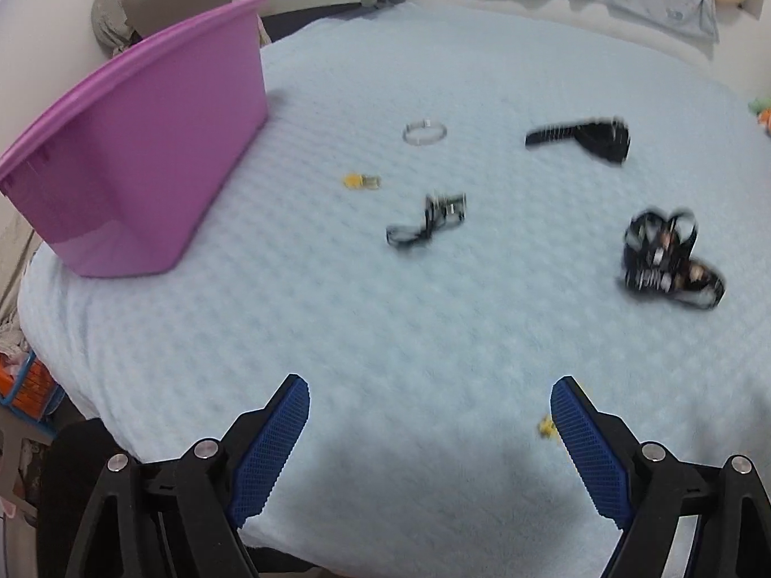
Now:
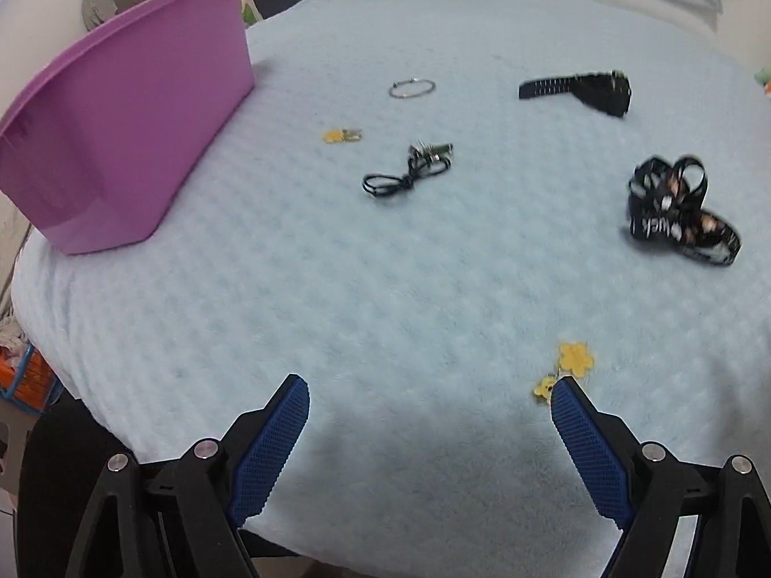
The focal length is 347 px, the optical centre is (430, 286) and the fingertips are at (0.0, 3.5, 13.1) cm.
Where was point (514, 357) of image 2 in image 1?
[522, 397]
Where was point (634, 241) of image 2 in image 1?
[627, 291]
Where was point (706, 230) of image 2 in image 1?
[693, 278]
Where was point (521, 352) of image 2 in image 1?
[528, 393]
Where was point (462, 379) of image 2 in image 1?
[478, 417]
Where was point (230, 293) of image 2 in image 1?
[262, 334]
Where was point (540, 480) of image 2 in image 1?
[545, 500]
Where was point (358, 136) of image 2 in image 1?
[377, 183]
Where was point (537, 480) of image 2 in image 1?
[543, 499]
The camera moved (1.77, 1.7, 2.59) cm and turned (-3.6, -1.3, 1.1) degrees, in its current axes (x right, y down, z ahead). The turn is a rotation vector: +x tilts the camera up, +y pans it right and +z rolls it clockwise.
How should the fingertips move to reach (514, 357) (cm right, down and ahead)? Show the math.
Match in image 1: (522, 397)
Lens distortion: too large to triangulate
Depth by eye ~ 17.3 cm
Right of the camera ~ 4.3 cm
Down from the camera ~ 3.7 cm
Offset = (right, down, depth) - fingertips = (4.3, 3.7, 17.3) - (0.0, 3.5, 13.1) = (4.3, 0.2, 4.2) cm
Would the fingertips close on that exact spot? no
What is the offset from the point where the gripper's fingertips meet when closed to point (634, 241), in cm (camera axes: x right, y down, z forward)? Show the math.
Match in image 1: (627, 291)
Lens distortion: too large to triangulate
Depth by eye ~ 21.4 cm
Right of the camera ~ 14.4 cm
Down from the camera ~ -3.2 cm
Offset = (right, down, depth) - fingertips = (14.4, -3.2, 21.4) - (0.0, 3.5, 13.1) = (14.4, -6.7, 8.3) cm
Would the fingertips close on that exact spot? no
